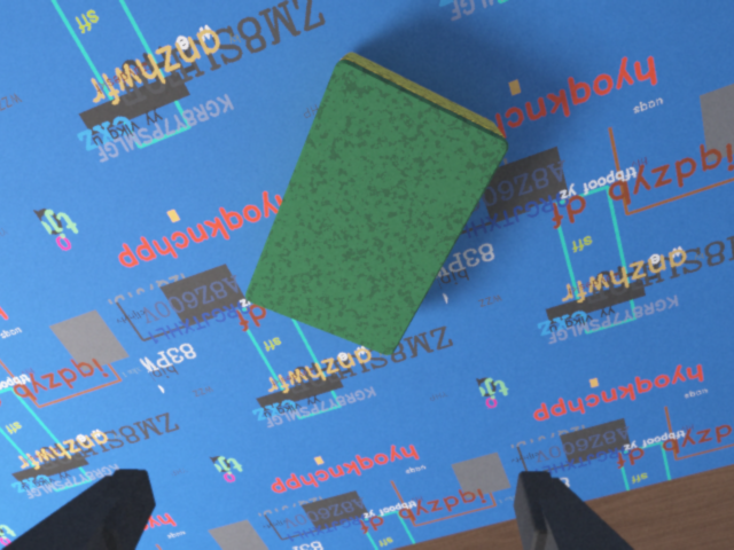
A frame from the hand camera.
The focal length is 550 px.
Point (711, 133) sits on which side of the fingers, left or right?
right

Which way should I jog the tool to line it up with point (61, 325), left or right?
left

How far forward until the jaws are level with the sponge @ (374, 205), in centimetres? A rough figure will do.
13 centimetres

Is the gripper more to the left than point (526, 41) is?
yes

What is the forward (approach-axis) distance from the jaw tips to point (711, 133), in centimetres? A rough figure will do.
16 centimetres

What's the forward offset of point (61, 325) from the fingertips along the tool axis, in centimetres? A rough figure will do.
16 centimetres

